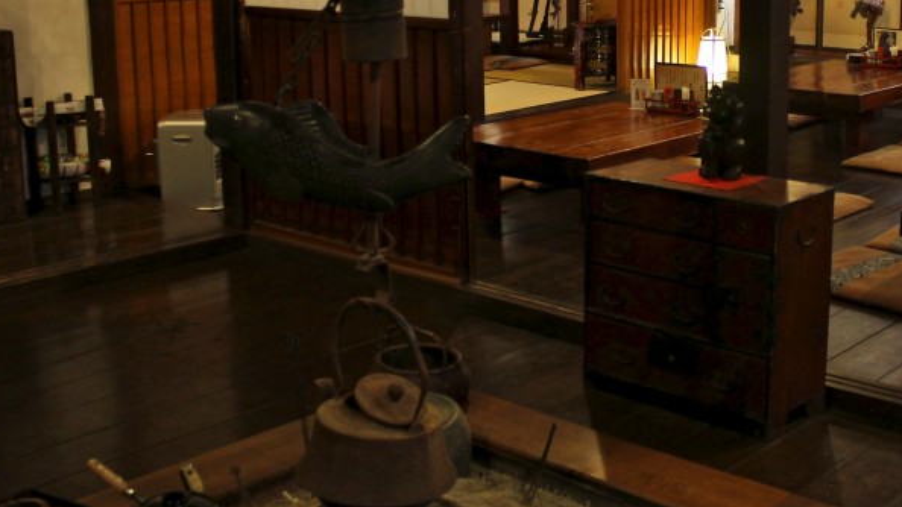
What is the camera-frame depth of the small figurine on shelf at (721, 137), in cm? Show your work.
Edge pixels: (726, 81), (726, 181)
True size parallel to the image plane ≈ 32.4 cm
Apparent size = 181 - 81 = 100 px
Focal length ≈ 1300 px
Depth = focal length · true size / apparent size = 1300 · 32.4 / 100 = 421.2 cm
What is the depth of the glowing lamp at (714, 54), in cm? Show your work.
Edge pixels: (711, 28), (712, 86)
True size parallel to the image plane ≈ 36.3 cm
Apparent size = √((712 - 711)² + (86 - 28)²) = 58 px
Depth = focal length · true size / apparent size = 1300 · 36.3 / 58 = 813.6 cm
